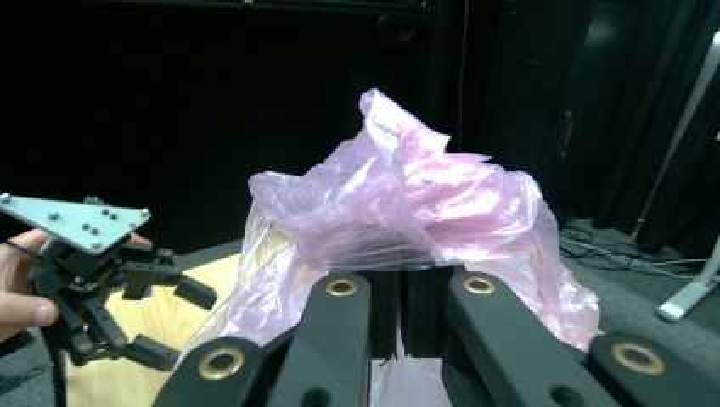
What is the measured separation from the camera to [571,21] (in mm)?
1299

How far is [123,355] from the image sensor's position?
0.953 ft

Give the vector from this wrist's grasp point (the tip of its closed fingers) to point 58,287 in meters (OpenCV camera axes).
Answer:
(-0.239, 0.055, 0.168)

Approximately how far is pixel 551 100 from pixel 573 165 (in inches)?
19.37

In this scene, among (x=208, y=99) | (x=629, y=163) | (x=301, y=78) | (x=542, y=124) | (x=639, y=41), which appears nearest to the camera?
(x=208, y=99)

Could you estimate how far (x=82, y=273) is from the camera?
0.283 meters

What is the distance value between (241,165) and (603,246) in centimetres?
181.5

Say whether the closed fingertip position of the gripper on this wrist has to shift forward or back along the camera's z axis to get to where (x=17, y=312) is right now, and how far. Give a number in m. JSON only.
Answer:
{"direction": "forward", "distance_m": 0.148}

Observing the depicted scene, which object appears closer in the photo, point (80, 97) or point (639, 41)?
point (80, 97)

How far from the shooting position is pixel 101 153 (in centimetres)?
102.6

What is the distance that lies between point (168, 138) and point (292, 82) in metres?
0.455

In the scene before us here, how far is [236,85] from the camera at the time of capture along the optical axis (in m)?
1.185

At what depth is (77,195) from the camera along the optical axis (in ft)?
3.380

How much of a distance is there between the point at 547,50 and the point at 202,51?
47.51 inches

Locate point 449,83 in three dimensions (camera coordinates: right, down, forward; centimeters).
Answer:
(37.1, -49.5, 150.5)

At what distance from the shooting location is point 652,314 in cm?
147.0

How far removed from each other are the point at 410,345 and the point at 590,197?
7.791 feet

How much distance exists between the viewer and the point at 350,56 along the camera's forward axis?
140.3cm

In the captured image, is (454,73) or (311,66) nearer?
(311,66)

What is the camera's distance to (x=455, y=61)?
1.470 metres

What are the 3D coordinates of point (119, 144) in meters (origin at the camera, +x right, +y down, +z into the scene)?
(-0.683, -0.171, 1.047)

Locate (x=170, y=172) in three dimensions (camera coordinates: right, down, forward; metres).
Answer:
(-0.596, -0.103, 1.165)

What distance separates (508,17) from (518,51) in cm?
13.2

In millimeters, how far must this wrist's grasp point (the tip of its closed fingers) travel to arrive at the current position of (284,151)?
1329

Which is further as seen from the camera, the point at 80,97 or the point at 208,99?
the point at 208,99

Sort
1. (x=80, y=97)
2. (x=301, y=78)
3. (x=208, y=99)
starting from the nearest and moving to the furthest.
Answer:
(x=80, y=97) → (x=208, y=99) → (x=301, y=78)

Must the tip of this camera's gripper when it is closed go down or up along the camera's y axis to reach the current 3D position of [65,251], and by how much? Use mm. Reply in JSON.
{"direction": "down", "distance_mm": 27}
